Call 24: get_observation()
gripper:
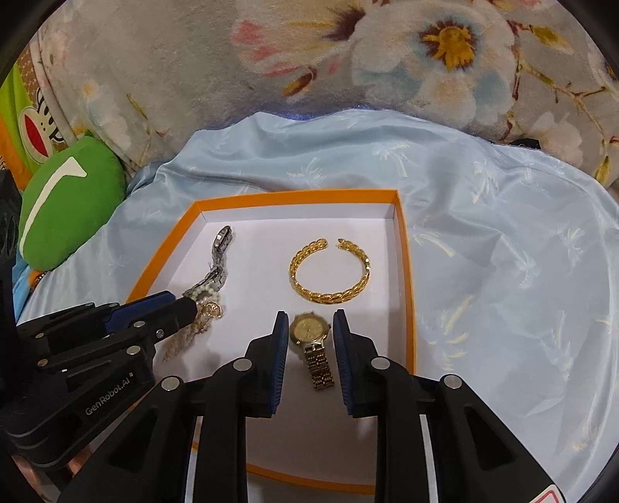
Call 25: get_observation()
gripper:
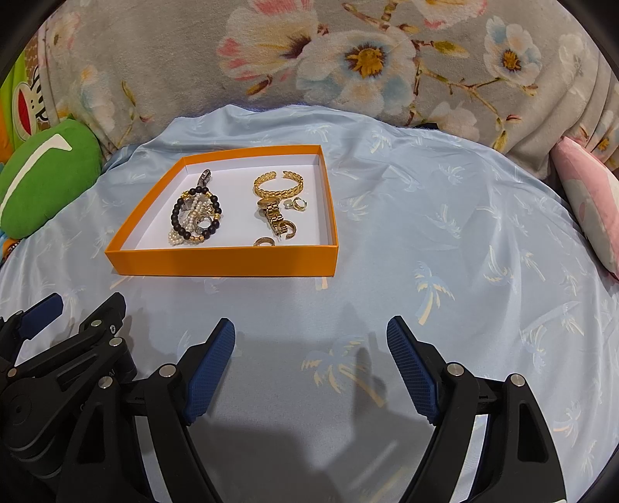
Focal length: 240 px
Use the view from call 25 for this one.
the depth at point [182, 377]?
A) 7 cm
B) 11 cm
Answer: A)
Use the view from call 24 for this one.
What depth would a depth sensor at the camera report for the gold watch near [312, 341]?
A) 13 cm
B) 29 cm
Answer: A)
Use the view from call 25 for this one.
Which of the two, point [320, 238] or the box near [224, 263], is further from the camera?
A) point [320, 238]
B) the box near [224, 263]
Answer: A)
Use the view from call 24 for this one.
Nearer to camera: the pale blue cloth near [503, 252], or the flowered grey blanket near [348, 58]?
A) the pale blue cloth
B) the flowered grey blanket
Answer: A)
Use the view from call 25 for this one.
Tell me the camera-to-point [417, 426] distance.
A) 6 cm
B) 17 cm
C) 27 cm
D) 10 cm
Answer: D)
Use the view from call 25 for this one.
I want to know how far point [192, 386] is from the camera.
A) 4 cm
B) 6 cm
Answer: B)
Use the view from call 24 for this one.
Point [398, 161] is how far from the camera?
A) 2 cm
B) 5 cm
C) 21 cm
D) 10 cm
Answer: C)
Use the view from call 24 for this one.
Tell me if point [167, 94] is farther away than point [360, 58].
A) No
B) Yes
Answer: B)
